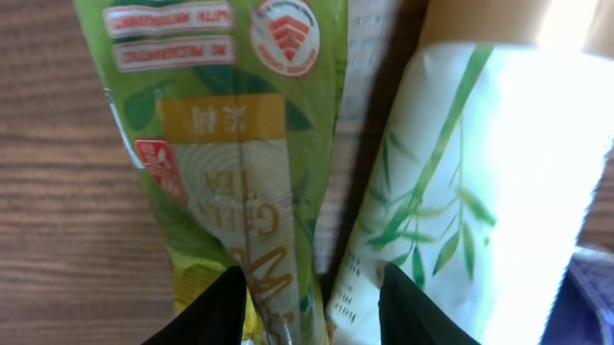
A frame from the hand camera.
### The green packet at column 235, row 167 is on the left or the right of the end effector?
left

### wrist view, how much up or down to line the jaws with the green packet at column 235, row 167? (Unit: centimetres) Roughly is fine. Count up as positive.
4

